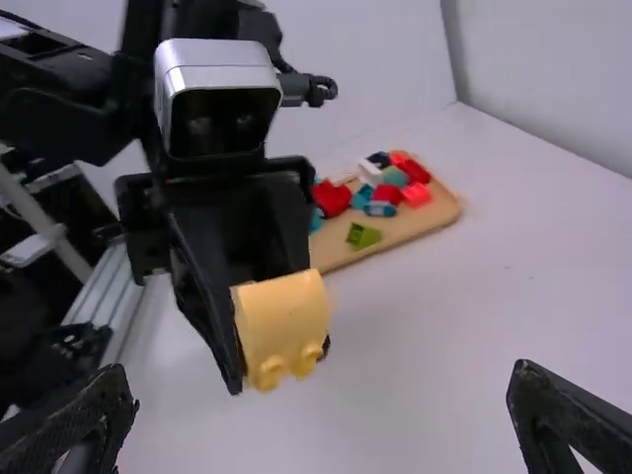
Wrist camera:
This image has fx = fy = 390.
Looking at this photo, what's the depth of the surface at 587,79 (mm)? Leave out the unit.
498
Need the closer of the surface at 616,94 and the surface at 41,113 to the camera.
surface at 41,113
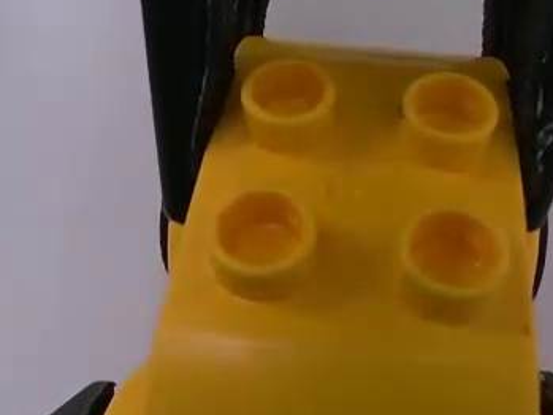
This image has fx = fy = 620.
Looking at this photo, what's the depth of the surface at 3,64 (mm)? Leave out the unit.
159
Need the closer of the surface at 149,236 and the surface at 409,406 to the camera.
surface at 409,406
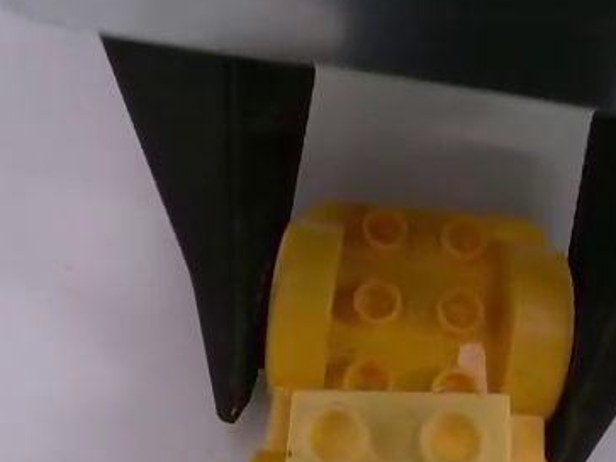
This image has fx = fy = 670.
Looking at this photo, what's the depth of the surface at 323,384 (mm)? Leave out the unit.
124
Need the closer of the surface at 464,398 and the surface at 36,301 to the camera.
surface at 464,398
